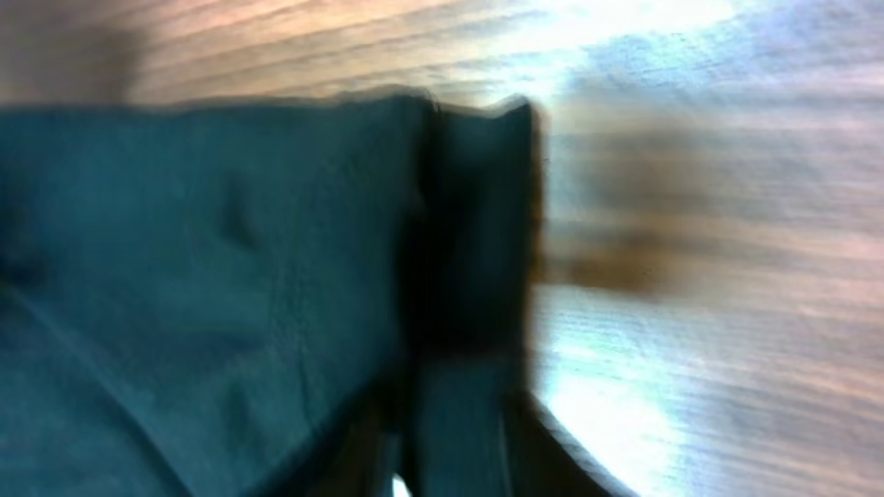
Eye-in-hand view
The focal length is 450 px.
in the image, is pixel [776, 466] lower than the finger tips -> Yes.
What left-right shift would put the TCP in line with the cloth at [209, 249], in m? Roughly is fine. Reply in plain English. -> Taken left-right from the claw, the cloth at [209, 249] is located 0.08 m left.
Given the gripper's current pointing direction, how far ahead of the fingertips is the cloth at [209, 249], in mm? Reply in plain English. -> Projected onto the approach axis, the distance from the fingertips to the cloth at [209, 249] comes to 62 mm.
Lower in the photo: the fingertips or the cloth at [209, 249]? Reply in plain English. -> In the photo, the fingertips appear lower than the cloth at [209, 249].
